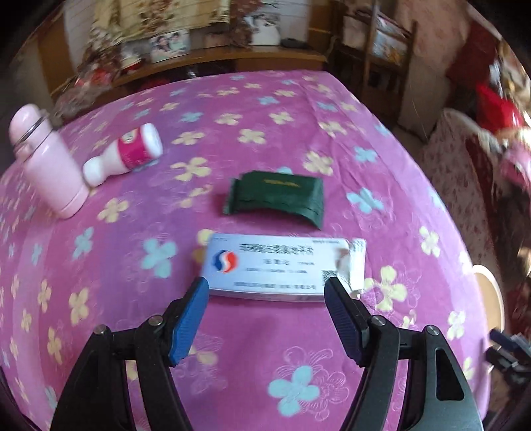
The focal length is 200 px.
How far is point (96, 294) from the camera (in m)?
0.137
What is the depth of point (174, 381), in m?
0.110
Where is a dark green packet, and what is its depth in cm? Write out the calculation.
Position in the image: (277, 199)
Endpoints: (230, 189), (324, 204)
Apparent size = sqrt((324 - 230)^2 + (204 - 189)^2) = 95 px
Physical size: about 8.8 cm
Depth = focal length * physical size / apparent size = 200 * 8.8 / 95 = 18.5 cm
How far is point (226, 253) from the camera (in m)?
0.148
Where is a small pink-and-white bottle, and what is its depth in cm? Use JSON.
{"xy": [124, 154], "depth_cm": 18.6}
